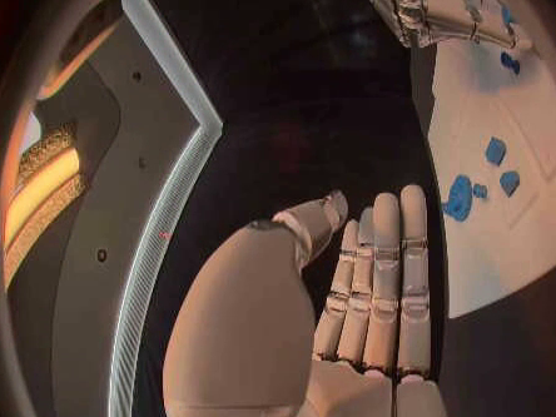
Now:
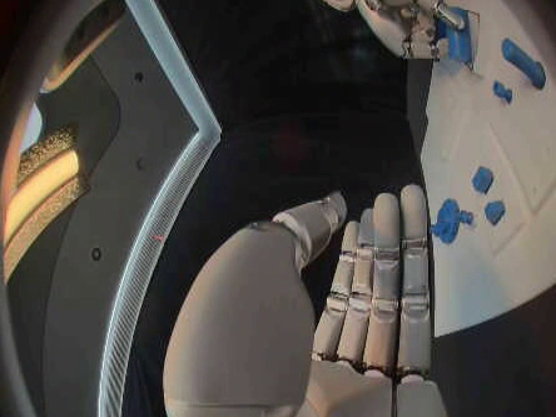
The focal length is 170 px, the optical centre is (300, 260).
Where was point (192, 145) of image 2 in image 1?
[193, 141]
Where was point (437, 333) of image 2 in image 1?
[450, 315]
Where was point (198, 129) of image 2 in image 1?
[199, 124]
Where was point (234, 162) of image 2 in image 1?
[237, 155]
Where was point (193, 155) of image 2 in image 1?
[195, 151]
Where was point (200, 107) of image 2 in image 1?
[201, 102]
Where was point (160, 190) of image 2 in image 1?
[164, 188]
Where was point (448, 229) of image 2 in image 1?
[461, 205]
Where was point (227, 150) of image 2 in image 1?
[229, 144]
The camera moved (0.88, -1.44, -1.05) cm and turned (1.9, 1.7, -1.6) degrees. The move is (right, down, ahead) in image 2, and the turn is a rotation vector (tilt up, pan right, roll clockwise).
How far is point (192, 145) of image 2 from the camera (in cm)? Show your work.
Same point in image 1: (193, 141)
Lens distortion: too large to triangulate
Depth by eye ≈ 133.7 cm
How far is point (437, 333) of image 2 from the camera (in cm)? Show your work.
Same point in image 1: (450, 315)
Lens distortion: too large to triangulate
Depth by eye ≈ 22.5 cm
